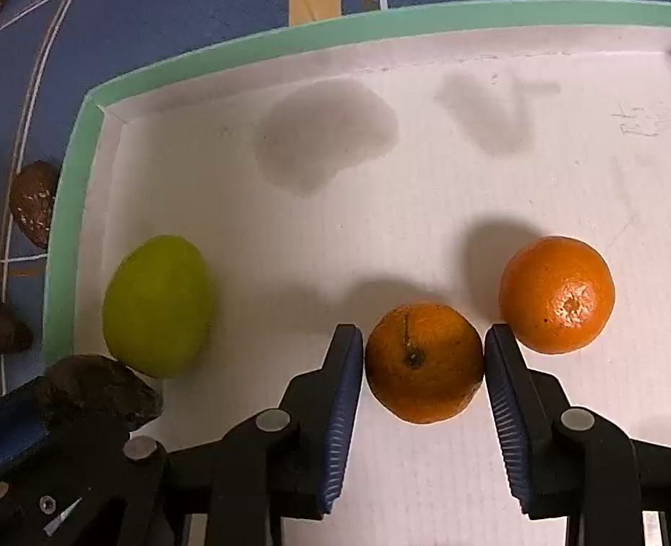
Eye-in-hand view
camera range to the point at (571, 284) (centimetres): 10.7
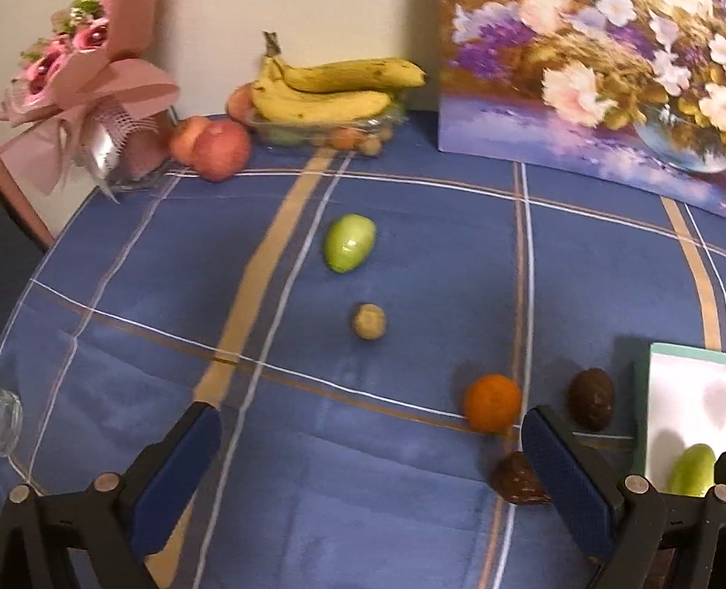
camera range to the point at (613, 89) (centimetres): 26.5
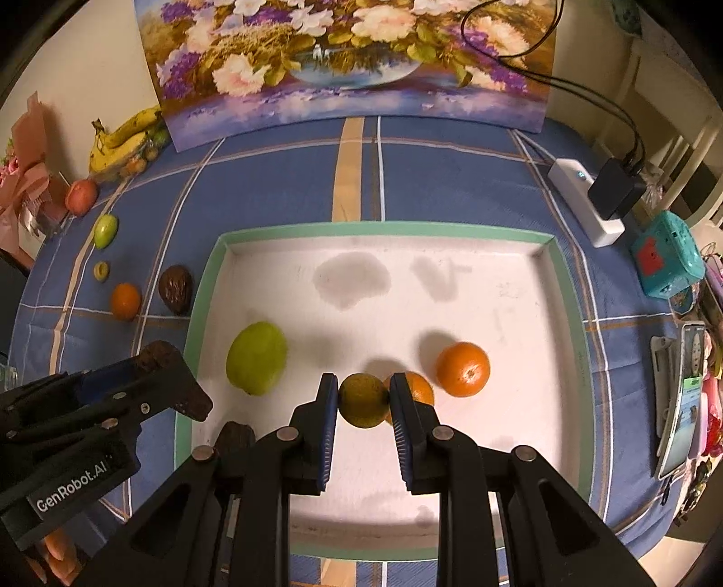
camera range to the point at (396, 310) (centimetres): 20.0
